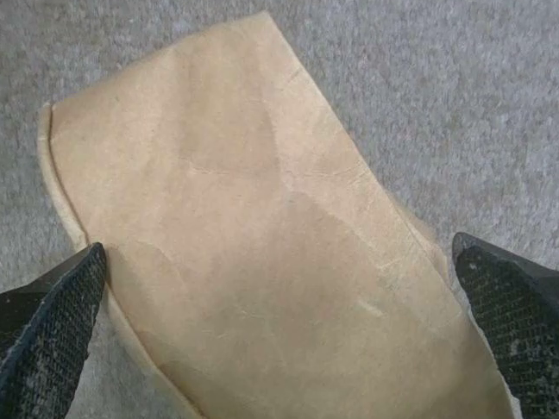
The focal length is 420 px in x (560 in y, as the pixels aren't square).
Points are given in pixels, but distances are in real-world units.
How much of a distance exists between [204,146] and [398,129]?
92mm

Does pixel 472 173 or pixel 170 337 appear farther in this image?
pixel 472 173

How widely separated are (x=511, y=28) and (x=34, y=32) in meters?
0.207

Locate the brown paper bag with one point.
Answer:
(269, 277)

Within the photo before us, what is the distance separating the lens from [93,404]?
15.5 centimetres

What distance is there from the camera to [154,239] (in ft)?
0.443

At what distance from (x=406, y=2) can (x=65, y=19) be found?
0.476 feet

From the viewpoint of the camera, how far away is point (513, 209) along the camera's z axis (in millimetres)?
196

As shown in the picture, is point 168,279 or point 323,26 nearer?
point 168,279

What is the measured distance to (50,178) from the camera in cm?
13.7

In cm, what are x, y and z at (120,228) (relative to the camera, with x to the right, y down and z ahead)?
(-5.3, 0.5, 13.4)

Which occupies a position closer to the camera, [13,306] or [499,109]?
[13,306]

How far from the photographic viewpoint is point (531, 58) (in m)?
0.204

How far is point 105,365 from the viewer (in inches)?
6.18

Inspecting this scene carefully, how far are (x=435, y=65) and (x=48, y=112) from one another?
16.1cm

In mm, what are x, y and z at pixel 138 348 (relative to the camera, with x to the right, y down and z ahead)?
(-46, 34, 130)

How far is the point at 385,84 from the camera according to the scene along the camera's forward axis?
0.189 m

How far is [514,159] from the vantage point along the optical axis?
0.650 ft
